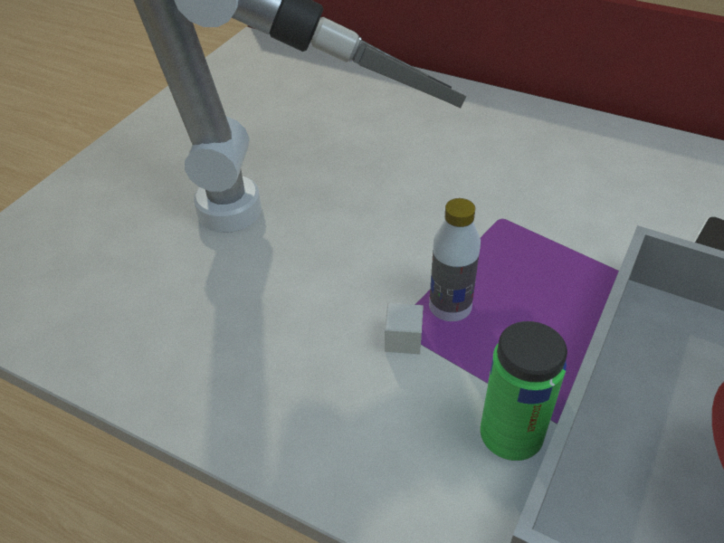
The camera sees the surface at 462,186 at a depth of 954 millimetres.
The camera sees the jar at 522,389 at a depth of 578 millimetres.
The camera sees the cube at 403,328 at a depth of 730 millimetres.
The camera sees the bottle at 454,261 at a depth of 719 millimetres.
The camera sees the surface at 377,420 at a depth of 699 millimetres.
The camera sees the surface at 708,366 at a depth of 731 millimetres.
The picture puts the surface at 186,71 at a depth of 756 millimetres.
The distance from the camera to the surface at 694,422 is 685 millimetres.
